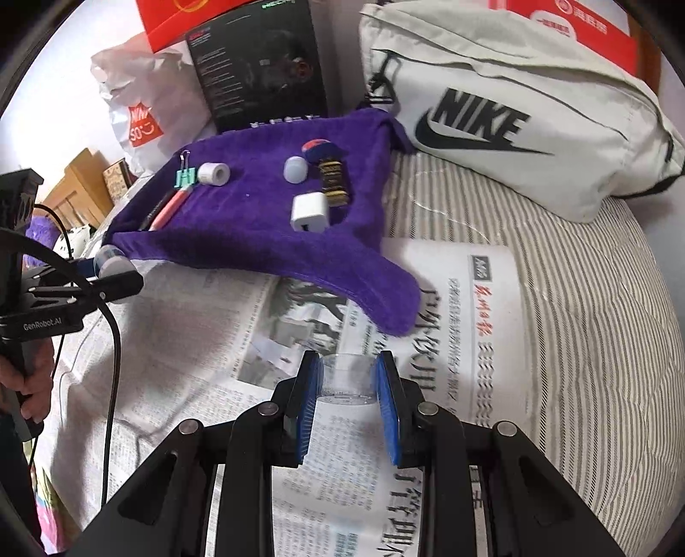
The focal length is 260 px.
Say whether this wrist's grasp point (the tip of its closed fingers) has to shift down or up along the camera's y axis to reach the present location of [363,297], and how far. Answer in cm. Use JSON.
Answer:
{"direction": "up", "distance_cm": 3.3}

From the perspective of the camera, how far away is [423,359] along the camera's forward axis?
5.67 inches

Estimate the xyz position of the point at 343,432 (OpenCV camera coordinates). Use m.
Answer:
(-0.003, 0.075, 0.127)

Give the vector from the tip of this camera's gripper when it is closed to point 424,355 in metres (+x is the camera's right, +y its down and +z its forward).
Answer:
(0.043, 0.001, 0.016)

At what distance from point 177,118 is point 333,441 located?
1.624 feet

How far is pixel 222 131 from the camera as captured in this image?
0.37m

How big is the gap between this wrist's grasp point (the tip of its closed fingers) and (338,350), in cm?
2.8

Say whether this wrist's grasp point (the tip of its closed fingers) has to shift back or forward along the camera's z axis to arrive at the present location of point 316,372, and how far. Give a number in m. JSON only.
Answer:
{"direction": "back", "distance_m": 0.023}

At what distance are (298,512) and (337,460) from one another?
0.04 m

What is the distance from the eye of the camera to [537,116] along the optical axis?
0.462 feet

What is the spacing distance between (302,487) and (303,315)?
10.7cm

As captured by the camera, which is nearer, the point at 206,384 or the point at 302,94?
the point at 206,384

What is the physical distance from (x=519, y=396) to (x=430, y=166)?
23.8 cm

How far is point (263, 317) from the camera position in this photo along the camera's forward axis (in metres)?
0.17

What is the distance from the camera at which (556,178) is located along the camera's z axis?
168 millimetres

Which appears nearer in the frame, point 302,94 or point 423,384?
point 423,384

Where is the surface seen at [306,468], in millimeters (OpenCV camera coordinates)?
(-22, 94, 116)

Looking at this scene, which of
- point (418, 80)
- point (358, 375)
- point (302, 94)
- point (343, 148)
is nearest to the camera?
point (358, 375)

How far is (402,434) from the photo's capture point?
6.7cm

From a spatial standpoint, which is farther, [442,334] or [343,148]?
[343,148]

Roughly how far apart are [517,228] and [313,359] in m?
0.20

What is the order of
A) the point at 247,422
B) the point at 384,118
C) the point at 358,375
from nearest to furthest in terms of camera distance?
the point at 247,422 < the point at 358,375 < the point at 384,118

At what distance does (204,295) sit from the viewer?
7.58 inches

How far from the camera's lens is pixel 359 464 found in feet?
0.38

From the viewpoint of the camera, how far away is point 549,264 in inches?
6.69

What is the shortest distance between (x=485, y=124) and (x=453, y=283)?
158 millimetres

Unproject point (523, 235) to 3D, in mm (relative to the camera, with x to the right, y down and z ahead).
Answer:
(152, -49, 189)
